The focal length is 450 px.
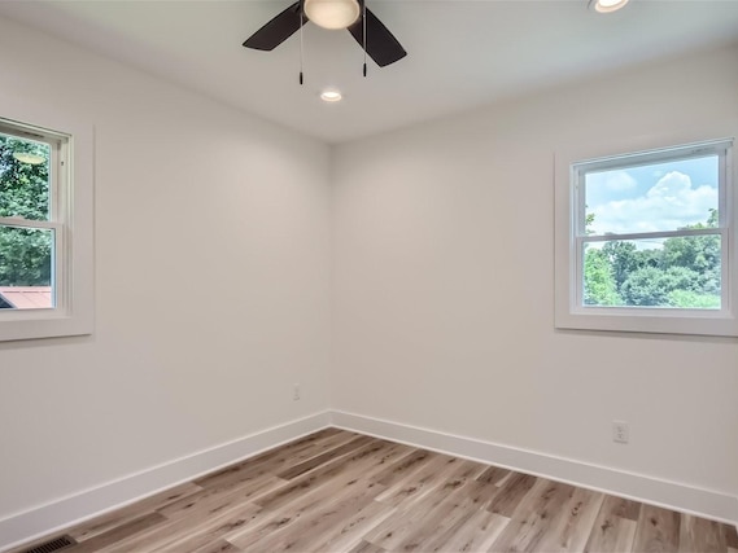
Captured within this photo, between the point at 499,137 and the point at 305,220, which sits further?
the point at 305,220

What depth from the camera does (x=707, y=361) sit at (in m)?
2.40

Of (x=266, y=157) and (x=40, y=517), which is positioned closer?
(x=40, y=517)

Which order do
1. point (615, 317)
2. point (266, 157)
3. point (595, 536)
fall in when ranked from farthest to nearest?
point (266, 157), point (615, 317), point (595, 536)

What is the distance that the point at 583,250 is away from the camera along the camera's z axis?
2849 mm

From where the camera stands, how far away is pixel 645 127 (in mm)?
2592

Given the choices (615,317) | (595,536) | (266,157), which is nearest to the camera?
(595,536)

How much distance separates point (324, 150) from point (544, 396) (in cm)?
268

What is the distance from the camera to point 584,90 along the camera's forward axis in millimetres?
2801

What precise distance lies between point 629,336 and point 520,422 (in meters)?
0.91

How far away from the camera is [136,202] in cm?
265

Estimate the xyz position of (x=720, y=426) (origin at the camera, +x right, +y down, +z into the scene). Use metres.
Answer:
(1.88, 0.80, 2.37)

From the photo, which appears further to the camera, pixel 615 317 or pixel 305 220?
pixel 305 220

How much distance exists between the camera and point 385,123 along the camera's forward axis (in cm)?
350

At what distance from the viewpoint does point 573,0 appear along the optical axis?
2.00 m

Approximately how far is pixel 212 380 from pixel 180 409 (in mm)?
271

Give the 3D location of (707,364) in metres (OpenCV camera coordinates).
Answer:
(1.84, 0.48, 2.41)

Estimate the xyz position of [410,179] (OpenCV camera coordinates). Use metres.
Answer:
(0.33, -0.78, 3.56)

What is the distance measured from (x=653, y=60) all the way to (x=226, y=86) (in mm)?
2544

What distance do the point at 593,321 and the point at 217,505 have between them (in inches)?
96.8

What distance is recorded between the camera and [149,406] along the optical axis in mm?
2699

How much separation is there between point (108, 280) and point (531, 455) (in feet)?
9.26

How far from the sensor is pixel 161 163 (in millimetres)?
2769
